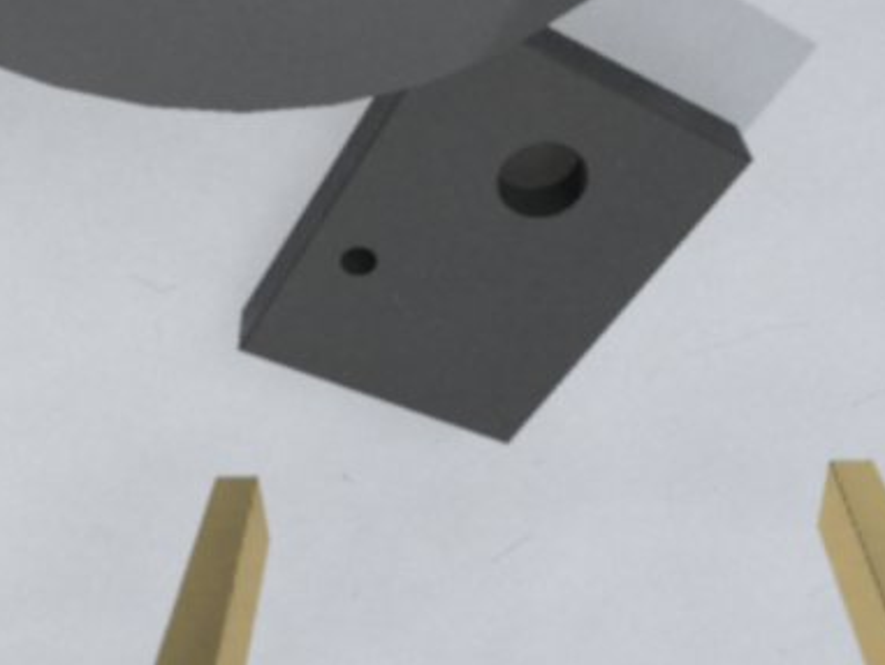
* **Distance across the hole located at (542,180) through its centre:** 0.6 inches
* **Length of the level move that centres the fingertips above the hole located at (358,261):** 0.9 inches
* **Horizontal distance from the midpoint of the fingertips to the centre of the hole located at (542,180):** 0.7 inches
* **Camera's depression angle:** 48°
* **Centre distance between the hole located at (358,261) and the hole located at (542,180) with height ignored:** 1.3 inches
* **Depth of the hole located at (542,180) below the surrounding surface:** 0.3 inches
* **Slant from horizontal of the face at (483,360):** 0°
